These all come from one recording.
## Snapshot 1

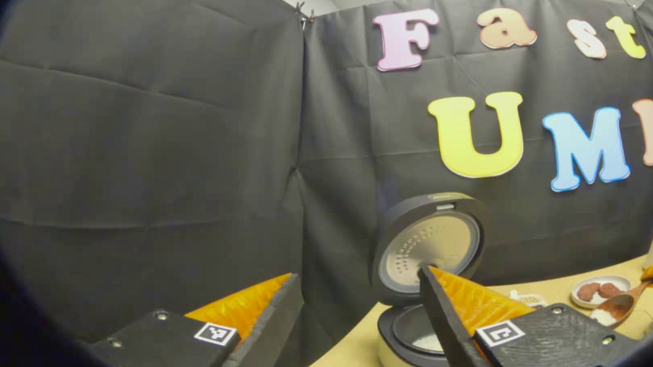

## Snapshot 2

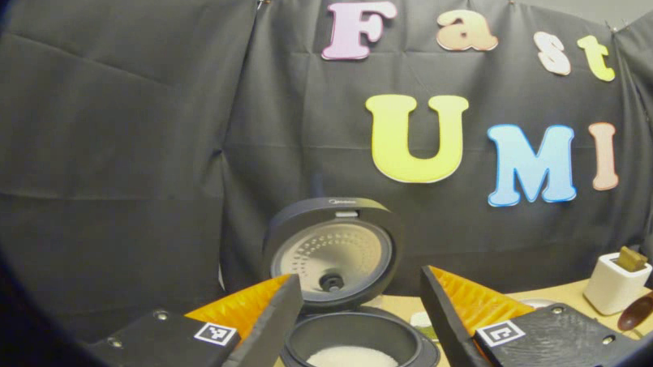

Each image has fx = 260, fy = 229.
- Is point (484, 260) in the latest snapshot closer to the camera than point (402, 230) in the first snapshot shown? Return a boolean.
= false
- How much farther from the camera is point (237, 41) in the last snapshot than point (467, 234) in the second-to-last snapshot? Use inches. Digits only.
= 18.9
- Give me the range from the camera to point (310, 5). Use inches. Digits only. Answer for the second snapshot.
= 36.3
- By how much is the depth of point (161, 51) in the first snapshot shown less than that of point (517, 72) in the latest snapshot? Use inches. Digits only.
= 4.5
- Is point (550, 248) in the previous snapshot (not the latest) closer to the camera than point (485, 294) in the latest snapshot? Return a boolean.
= false
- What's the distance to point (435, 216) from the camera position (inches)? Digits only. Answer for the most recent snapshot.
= 30.8
